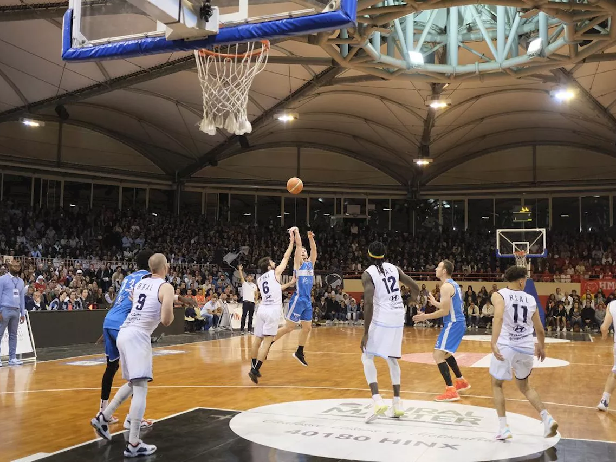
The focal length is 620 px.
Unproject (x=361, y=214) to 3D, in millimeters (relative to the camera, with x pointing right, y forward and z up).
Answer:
(2981, 34767, 911)

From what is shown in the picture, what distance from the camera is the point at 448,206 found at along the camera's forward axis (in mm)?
34869

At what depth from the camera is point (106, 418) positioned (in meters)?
5.73

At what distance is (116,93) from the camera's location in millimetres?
24271

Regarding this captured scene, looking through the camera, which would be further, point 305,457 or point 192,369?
point 192,369

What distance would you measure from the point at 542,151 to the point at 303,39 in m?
19.4

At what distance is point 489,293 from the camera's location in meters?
26.4

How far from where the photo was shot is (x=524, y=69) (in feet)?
52.8

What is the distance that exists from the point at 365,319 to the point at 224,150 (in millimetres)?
24115

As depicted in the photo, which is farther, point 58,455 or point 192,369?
point 192,369

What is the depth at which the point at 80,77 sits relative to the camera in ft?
68.4

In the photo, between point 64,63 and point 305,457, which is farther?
point 64,63

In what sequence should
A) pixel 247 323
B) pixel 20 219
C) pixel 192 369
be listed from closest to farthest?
pixel 192 369 → pixel 247 323 → pixel 20 219

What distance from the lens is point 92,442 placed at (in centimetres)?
565

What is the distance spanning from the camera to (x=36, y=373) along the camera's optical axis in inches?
406

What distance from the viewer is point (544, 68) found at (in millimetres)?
15720

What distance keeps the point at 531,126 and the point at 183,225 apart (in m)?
17.3

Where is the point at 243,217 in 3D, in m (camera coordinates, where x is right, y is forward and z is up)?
(-3.58, 34.53, 0.75)

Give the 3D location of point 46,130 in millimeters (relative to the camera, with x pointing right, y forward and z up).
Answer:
(-11626, 27781, 4454)

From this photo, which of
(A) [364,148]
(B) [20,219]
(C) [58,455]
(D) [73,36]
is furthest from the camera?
(A) [364,148]

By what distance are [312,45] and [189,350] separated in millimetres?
9715

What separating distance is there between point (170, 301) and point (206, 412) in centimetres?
222

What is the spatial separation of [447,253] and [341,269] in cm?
591
